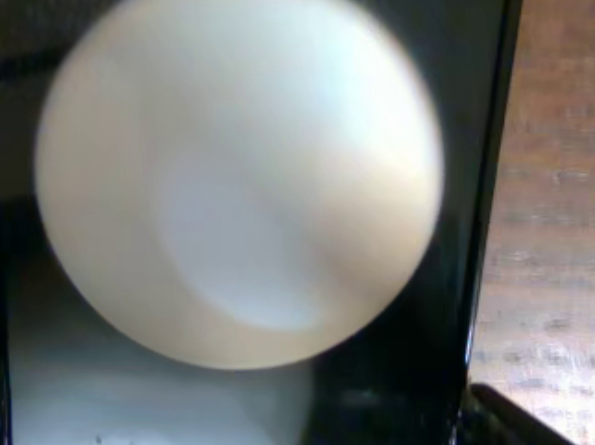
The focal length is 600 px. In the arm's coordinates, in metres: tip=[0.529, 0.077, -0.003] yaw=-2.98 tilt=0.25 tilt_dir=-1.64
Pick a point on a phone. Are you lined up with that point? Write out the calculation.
Phone: pixel (150, 442)
Where the gripper would land: (229, 412)
Offset right in the image ≈ -0.012 m
Offset up in the image ≈ -0.001 m
Image right, in the arm's axes = (cos(yaw), sin(yaw)) = (cos(-2.98), sin(-2.98)) = (-0.987, -0.161)
Image up, in the arm's axes = (-sin(yaw), cos(yaw)) = (0.161, -0.987)
Move = offset right × image right + offset up × image up = -0.012 × (-0.987, -0.161) + (-0.001) × (0.161, -0.987) = (0.012, 0.003) m
Goal = tip + move = (0.529, 0.077) + (0.012, 0.003) = (0.541, 0.080) m
Length of the move = √(0.012² + 0.003²) = 0.012 m
Lined up (within 0.02 m)? 0.012 < 0.02, so yes
